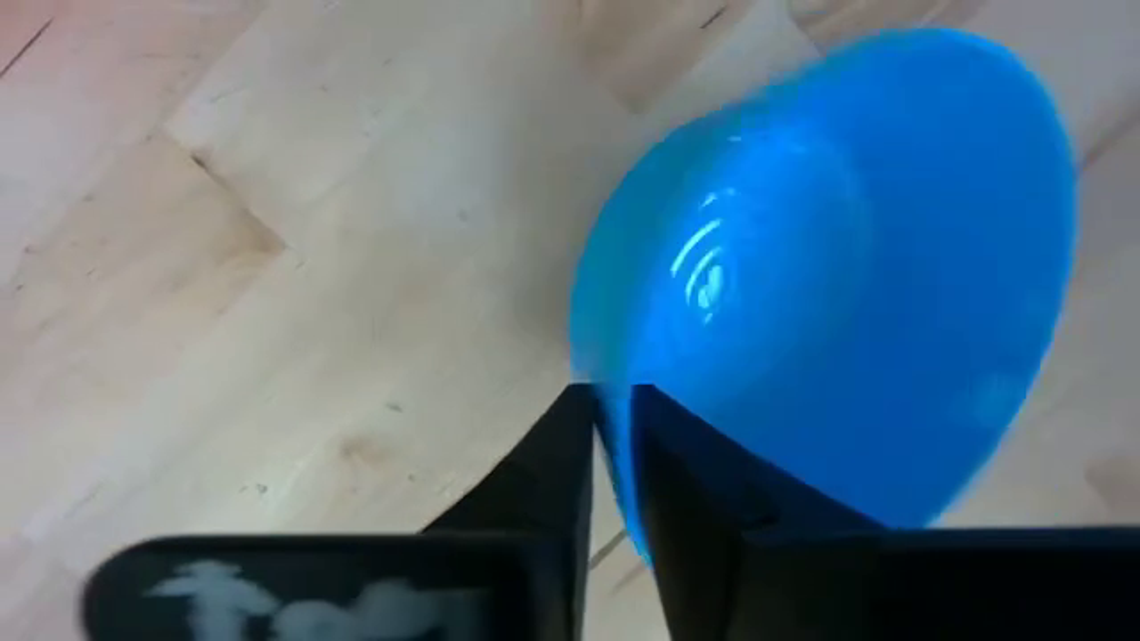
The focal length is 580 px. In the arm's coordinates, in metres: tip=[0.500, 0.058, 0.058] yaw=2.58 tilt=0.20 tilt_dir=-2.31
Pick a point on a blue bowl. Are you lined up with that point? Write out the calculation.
Blue bowl: pixel (829, 255)
Where the gripper would land: (595, 347)
Gap right in the picture ~ 0.061 m
Gap up in the picture ~ 0.028 m
Picture right, in the arm's axes = (cos(yaw), sin(yaw)) = (cos(2.58), sin(2.58)) = (-0.846, 0.533)
Picture up, in the arm's axes = (-sin(yaw), cos(yaw)) = (-0.533, -0.846)
Move = gap right * picture right + gap up * picture up = 0.061 * (-0.846, 0.533) + 0.028 * (-0.533, -0.846) = (-0.067, 0.009) m
Goal = tip + move = (0.500, 0.058) + (-0.067, 0.009) = (0.433, 0.067) m
Length of the move = sqrt((-0.067)**2 + 0.009**2) = 0.068 m
Lined up (within 0.02 m)? 0.068 >= 0.02, so no
